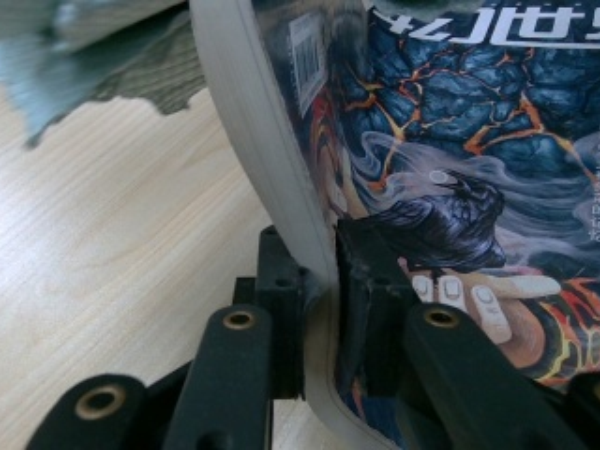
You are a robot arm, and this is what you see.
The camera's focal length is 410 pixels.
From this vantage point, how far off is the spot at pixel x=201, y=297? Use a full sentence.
The camera's distance to the spot at pixel x=201, y=297 comes out to 15.3 centimetres.
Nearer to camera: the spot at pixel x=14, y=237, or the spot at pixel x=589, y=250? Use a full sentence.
Depth-wise, of the spot at pixel x=14, y=237 and the spot at pixel x=589, y=250, the nearer is the spot at pixel x=589, y=250.
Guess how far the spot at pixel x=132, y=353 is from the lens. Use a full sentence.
The spot at pixel x=132, y=353 appears at a camera distance of 14.2 centimetres.
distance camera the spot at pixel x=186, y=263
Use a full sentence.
The depth of the spot at pixel x=186, y=263 is 16.4 centimetres.
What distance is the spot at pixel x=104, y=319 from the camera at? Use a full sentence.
Relative to the camera, the spot at pixel x=104, y=319 sits at a depth of 15.2 centimetres.
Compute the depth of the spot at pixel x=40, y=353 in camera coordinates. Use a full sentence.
The spot at pixel x=40, y=353 lies at roughly 14.6 centimetres from the camera.
